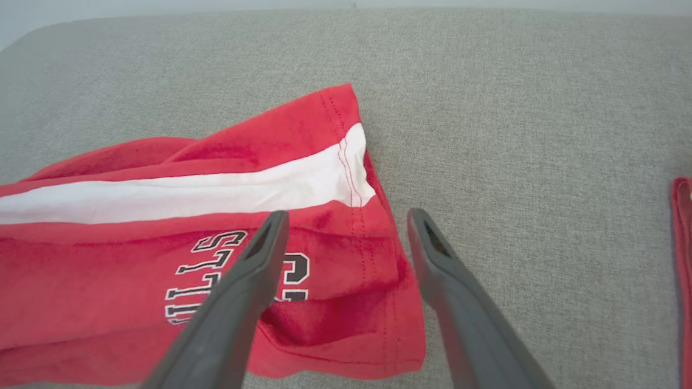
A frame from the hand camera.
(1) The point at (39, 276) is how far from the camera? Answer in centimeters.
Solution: 15.3 centimeters
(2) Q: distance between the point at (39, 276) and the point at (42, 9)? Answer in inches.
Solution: 31.1 inches
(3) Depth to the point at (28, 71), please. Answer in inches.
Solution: 14.1 inches
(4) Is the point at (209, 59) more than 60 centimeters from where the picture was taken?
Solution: no
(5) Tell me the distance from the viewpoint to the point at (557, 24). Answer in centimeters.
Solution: 24.2 centimeters
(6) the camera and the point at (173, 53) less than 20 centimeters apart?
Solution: no
